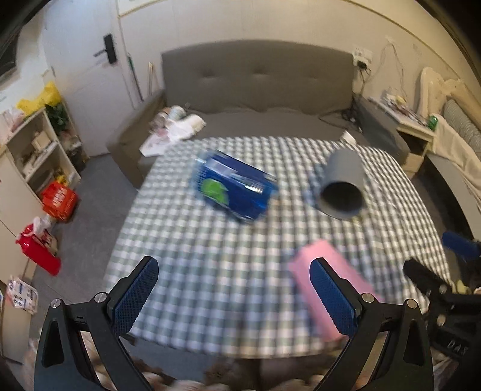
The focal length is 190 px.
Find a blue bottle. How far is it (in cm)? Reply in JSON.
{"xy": [234, 187], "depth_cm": 21.7}
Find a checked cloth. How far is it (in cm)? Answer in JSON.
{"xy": [210, 256], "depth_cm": 22.5}
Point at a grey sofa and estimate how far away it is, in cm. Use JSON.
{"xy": [255, 90], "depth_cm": 90.0}
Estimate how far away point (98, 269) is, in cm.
74.0
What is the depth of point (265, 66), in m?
0.80
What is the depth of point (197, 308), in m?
0.18
